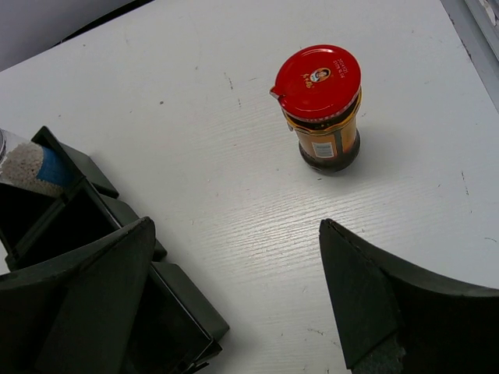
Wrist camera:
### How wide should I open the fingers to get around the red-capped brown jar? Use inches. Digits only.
2.4

